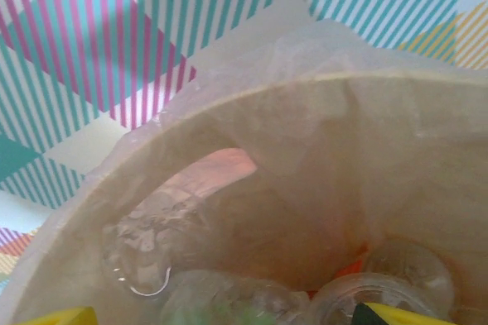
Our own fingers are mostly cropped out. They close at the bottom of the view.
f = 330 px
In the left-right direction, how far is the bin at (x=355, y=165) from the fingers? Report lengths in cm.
Roughly 5.7 centimeters to the right for the bin at (x=355, y=165).
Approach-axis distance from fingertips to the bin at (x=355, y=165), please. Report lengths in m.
The bin at (x=355, y=165) is 0.063 meters ahead.
